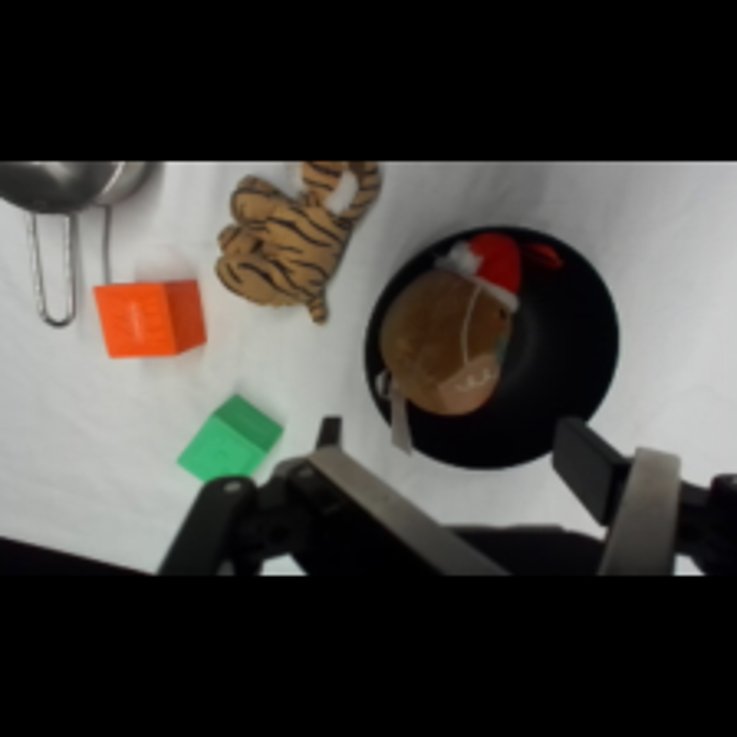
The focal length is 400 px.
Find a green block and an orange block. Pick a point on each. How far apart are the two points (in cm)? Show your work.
Green block: pixel (235, 439), depth ≈ 31.8 cm
Orange block: pixel (139, 320), depth ≈ 29.7 cm
Offset in the image plane ≈ 11.2 cm
Depth offset = 31.8 - 29.7 = 2.1 cm
Distance = √(offset in the image plane² + depth offset²) = √(11.2² + 2.1²) = 11.4 cm
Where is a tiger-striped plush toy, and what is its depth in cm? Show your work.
Pixel: (281, 251)
Opposite edges: (232, 198), (344, 245)
Apparent size = √((344 - 232)² + (245 - 198)²) = 121 px
Actual size ≈ 8.0 cm
Depth = focal length × actual size / apparent size = 400 × 8.0 / 121 = 26.4 cm
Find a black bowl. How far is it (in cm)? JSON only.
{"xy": [564, 350], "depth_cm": 31.5}
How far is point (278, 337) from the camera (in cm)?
34.6
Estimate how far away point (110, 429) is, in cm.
37.7
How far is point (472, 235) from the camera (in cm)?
25.8
